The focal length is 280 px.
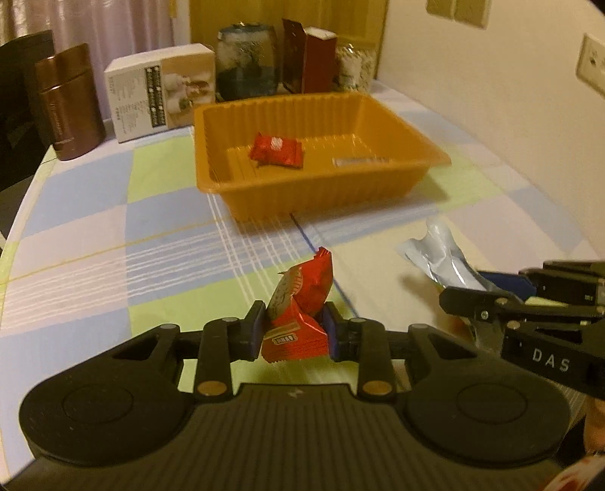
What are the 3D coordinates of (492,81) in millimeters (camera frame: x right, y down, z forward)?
(399, -320, 401)

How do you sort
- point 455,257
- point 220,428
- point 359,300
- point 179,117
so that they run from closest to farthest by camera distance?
point 220,428 < point 455,257 < point 359,300 < point 179,117

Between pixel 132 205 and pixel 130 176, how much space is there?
6.9cm

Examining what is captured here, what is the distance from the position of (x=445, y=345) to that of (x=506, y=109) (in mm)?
570

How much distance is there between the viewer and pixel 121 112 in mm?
363

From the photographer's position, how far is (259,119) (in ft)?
1.239

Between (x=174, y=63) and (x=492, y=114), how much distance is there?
60.1cm

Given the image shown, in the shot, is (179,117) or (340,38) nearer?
(179,117)

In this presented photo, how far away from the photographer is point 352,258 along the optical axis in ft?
0.862

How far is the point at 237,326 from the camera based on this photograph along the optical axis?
107 mm

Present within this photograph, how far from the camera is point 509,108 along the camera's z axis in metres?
0.393

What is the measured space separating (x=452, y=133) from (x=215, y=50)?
0.521 meters

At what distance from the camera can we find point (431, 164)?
0.271 meters

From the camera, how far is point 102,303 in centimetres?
20.6

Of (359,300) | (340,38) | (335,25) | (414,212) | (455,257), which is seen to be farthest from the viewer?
(335,25)

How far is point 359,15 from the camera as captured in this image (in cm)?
54.2

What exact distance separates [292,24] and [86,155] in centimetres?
45.6

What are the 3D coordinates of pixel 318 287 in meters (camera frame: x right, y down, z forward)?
(0.013, 0.025, 0.150)

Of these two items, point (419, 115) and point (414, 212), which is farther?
point (419, 115)

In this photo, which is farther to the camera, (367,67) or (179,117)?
(367,67)

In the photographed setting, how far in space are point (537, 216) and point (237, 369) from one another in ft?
1.565

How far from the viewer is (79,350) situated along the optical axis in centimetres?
17.1

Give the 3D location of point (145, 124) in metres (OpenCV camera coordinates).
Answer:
(-0.251, -0.192, 0.400)
